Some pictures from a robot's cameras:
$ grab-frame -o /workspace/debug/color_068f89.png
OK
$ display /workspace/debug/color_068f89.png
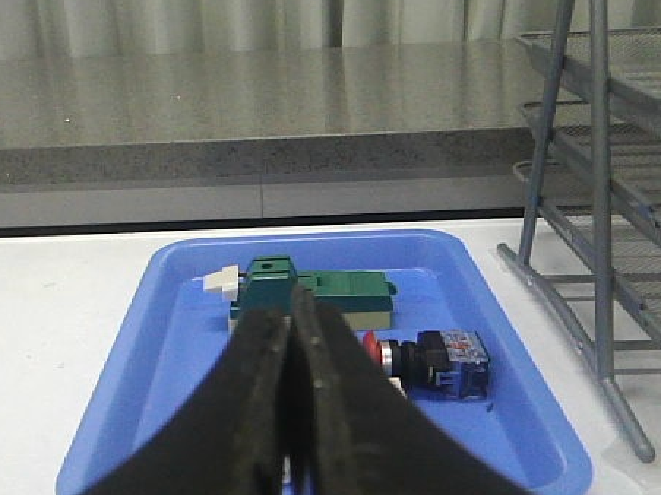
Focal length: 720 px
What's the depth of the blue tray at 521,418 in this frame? 41.9 cm from the camera.
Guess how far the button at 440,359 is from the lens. About 45.4 cm.
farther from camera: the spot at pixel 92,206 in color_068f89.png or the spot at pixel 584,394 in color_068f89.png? The spot at pixel 92,206 in color_068f89.png lies farther out.
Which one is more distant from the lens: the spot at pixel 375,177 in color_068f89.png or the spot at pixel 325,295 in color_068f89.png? The spot at pixel 375,177 in color_068f89.png is the more distant one.
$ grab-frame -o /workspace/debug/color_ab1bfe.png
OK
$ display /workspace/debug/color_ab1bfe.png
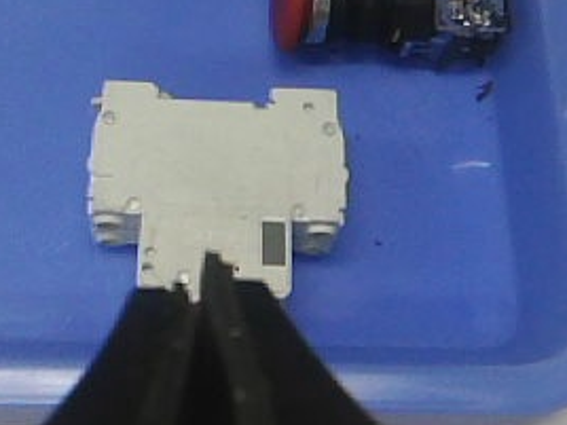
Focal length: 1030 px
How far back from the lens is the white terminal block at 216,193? Around 30.7 cm.
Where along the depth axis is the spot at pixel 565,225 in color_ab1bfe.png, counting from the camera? The spot at pixel 565,225 in color_ab1bfe.png sits about 32.7 cm away.
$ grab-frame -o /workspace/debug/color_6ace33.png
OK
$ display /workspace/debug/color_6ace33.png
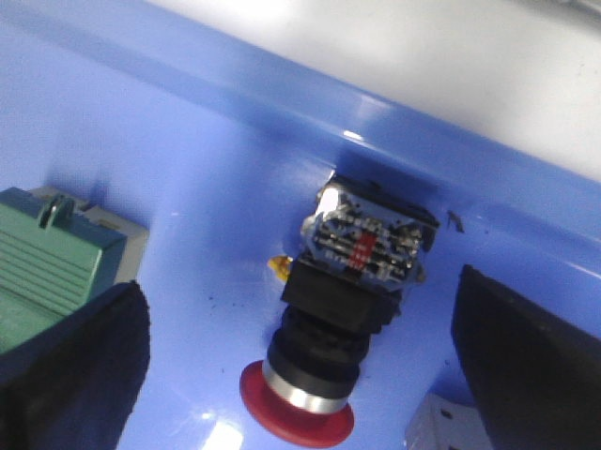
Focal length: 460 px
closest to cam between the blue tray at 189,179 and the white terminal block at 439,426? The white terminal block is closer.
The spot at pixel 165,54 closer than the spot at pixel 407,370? Yes
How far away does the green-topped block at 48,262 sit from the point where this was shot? I'd estimate 15.1 cm.
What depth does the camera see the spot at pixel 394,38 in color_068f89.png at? 132.2 cm or so.
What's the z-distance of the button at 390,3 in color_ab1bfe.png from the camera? About 34.5 cm from the camera.
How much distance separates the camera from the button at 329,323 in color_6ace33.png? I'd estimate 14.1 cm.
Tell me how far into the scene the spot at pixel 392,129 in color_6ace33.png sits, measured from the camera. About 12.6 cm from the camera.
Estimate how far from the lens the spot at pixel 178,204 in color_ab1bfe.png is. Looks like 30.5 cm.
